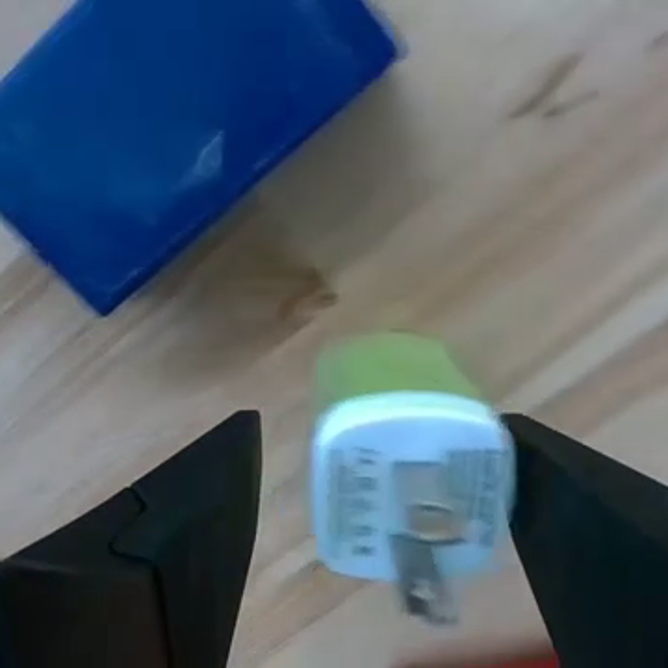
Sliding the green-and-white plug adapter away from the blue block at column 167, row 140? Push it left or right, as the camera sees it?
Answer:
Right.
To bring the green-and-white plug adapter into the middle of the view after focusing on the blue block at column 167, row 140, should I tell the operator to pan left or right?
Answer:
Right.
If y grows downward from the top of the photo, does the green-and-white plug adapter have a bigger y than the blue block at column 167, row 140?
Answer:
Yes.
